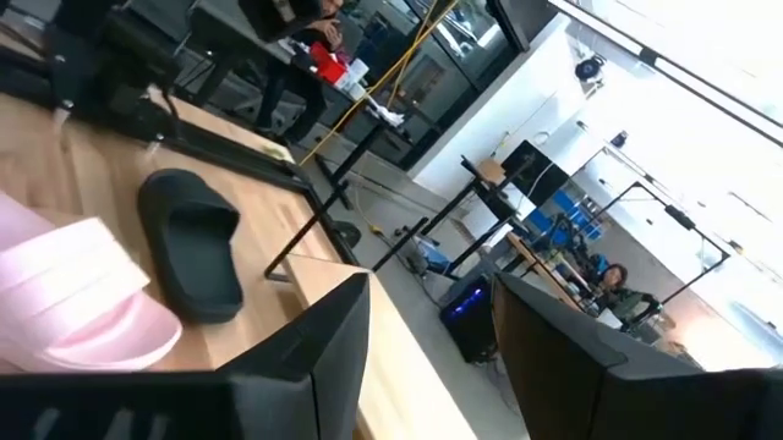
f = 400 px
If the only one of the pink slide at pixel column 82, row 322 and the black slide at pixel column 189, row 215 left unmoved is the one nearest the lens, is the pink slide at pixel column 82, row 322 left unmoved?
yes
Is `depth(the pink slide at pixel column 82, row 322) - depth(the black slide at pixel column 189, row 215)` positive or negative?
negative
